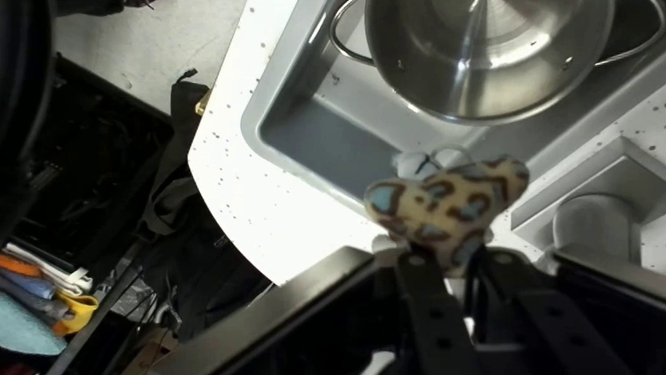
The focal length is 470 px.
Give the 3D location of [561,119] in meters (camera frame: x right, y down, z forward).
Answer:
(0.143, -0.043, 0.289)

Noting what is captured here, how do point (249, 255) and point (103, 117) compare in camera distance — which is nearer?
point (249, 255)

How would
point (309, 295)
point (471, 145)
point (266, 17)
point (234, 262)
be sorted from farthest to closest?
point (234, 262) > point (471, 145) > point (266, 17) > point (309, 295)

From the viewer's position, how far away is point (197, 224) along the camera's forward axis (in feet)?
3.39

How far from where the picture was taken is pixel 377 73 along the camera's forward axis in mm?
381

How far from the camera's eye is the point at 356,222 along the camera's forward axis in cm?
40.5

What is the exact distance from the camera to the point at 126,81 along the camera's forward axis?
1144mm

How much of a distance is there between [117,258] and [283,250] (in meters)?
0.71

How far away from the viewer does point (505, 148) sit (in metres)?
0.34

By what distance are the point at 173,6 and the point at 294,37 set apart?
778mm

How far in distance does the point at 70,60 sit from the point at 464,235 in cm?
124.4

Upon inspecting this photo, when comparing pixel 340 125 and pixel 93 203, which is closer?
pixel 340 125

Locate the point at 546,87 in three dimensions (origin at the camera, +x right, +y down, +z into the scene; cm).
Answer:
(12.6, -5.9, 27.3)

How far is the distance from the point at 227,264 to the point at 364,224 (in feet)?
2.11

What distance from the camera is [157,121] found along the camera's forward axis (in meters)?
1.16

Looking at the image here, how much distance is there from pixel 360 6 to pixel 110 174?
0.90 m

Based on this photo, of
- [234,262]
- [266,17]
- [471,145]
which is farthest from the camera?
[234,262]

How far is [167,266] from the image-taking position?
1.02 meters

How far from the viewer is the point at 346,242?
429 mm

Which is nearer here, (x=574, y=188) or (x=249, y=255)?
(x=574, y=188)

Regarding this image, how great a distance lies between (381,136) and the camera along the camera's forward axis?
42.2 cm

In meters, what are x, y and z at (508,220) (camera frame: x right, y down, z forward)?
(0.135, 0.025, 0.358)

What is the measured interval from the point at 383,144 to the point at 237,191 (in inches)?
5.31
